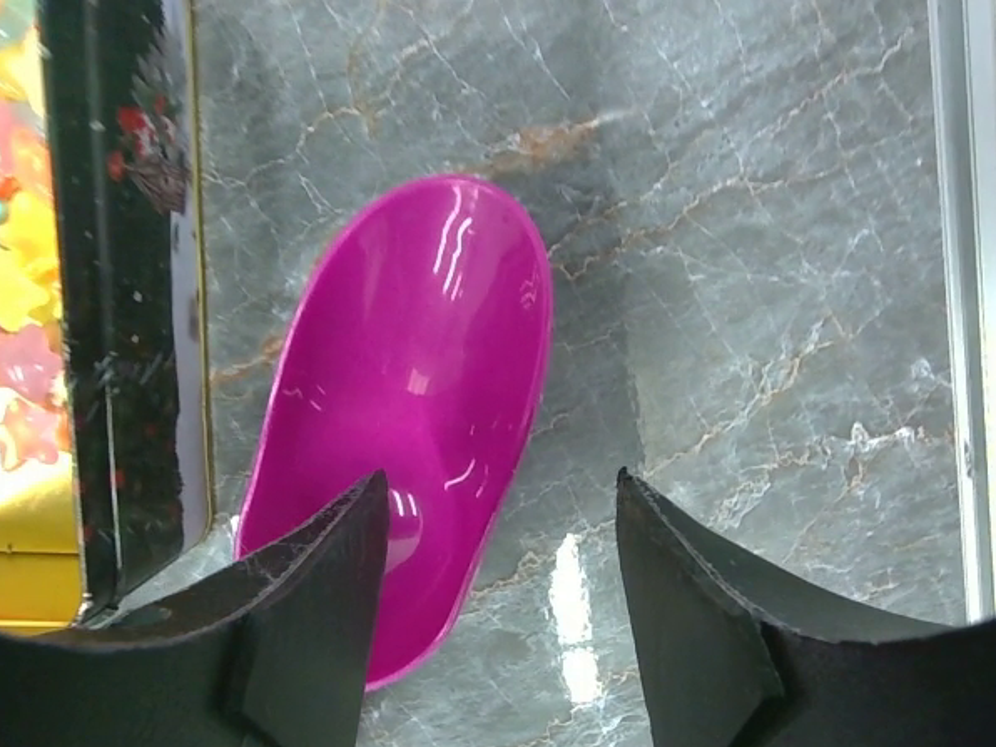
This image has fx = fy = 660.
the purple scoop lateral side = left
depth at the purple scoop (centimetres) = 16.1
